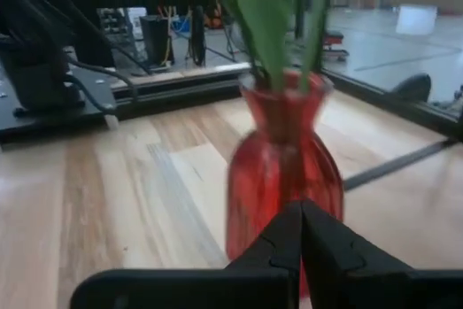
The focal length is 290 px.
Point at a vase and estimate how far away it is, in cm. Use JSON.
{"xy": [283, 172], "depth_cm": 11.6}
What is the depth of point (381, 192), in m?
0.228
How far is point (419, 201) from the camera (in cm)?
21.8
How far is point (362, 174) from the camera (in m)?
0.248
